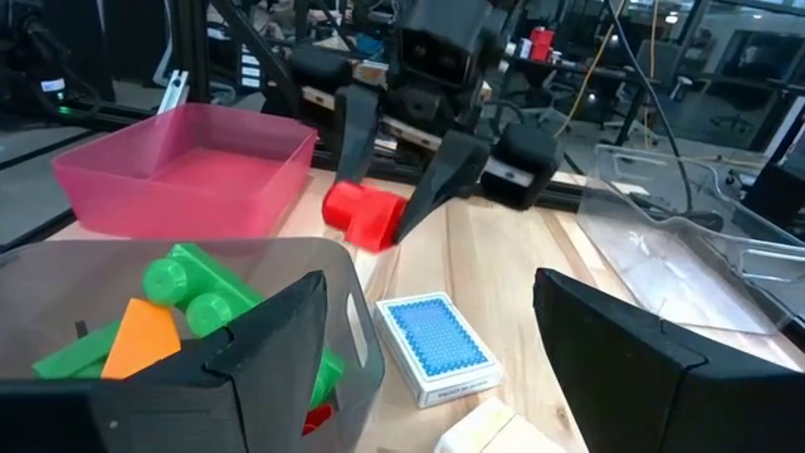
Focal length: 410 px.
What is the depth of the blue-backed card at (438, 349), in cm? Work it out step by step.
Actual size ≈ 9.5 cm
Opposite edges: (409, 295), (464, 395)
Size in the image = sqrt((464 - 409)^2 + (395 - 295)^2) = 114 px
Depth = focal length * actual size / size in the image = 410 * 9.5 / 114 = 34.2 cm
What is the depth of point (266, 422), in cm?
6.9
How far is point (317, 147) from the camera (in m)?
0.601
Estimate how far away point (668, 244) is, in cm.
39.6
